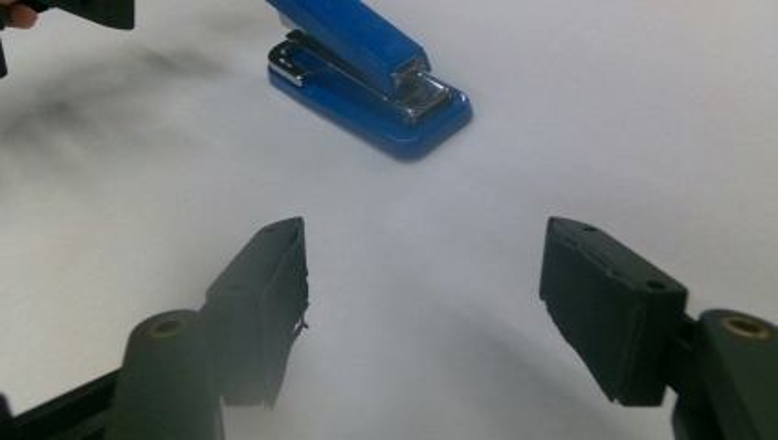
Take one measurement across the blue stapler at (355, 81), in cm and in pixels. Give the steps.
Physical span ≈ 5.5 cm
Endpoints: (332, 119), (391, 24)
Apparent span = √((391 - 332)² + (119 - 24)²) = 112 px
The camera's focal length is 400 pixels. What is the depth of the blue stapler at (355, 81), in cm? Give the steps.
Depth = focal length × physical span / apparent span = 400 × 5.5 / 112 = 19.6 cm
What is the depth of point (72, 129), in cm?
25.5
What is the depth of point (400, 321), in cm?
13.9
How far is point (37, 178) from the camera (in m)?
0.23
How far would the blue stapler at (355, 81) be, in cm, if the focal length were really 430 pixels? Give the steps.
Depth = focal length × physical span / apparent span = 430 × 5.5 / 112 = 21.1 cm
